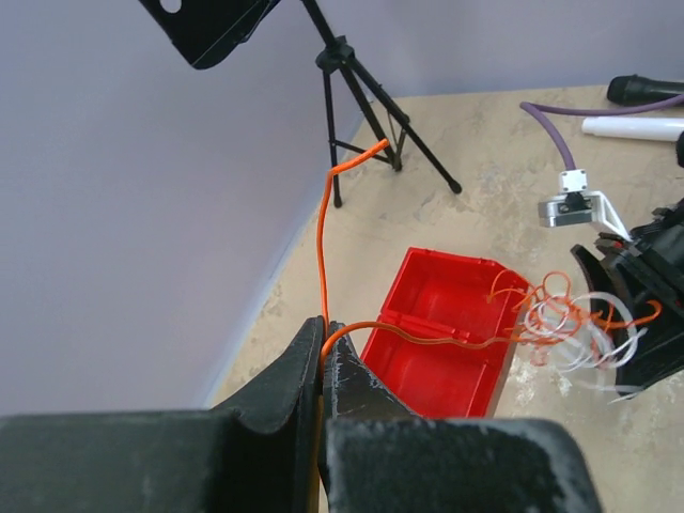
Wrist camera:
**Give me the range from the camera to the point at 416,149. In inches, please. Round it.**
35

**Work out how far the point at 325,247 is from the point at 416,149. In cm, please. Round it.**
29

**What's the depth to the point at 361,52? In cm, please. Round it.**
97

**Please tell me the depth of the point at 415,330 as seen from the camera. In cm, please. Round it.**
59

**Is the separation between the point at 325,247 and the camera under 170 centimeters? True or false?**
True

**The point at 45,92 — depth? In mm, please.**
544

